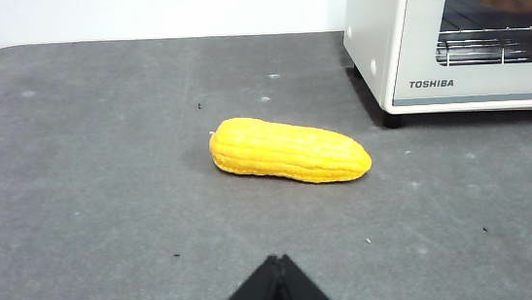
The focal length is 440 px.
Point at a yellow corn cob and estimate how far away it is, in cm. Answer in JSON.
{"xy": [256, 146], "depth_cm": 35.7}
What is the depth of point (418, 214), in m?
0.331
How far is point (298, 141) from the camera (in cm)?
35.4
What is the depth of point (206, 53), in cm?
65.6
